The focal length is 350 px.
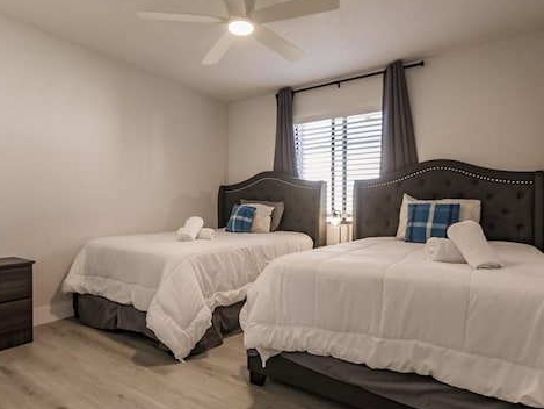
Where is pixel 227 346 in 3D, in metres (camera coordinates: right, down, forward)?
(-0.33, 1.07, 2.60)

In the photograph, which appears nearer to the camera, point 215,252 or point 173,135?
point 215,252

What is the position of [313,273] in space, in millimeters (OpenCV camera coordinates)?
(214, 357, 1805)

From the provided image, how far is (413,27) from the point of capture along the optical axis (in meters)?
2.94

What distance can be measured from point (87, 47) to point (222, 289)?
2642 millimetres

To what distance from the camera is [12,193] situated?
2839 millimetres

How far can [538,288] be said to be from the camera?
1.34 meters

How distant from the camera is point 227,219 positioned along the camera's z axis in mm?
4658

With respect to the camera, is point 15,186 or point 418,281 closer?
point 418,281

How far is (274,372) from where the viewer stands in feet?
6.31

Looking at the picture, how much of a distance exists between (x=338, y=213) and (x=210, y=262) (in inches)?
76.3

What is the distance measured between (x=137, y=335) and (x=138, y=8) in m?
2.54

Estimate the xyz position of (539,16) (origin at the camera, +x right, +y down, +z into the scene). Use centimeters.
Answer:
(206, -144, 279)

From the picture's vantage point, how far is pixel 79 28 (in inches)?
118

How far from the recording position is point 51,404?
69.8 inches

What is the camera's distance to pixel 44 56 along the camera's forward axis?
307 cm

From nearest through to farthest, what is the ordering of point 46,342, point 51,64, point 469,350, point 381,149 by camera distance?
point 469,350 → point 46,342 → point 51,64 → point 381,149

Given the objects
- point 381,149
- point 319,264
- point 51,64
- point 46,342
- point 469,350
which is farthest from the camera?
point 381,149

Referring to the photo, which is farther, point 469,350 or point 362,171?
point 362,171

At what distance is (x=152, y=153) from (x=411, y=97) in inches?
112

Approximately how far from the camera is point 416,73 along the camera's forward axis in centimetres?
360

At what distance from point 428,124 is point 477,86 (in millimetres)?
505

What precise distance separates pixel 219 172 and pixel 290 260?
10.6 ft
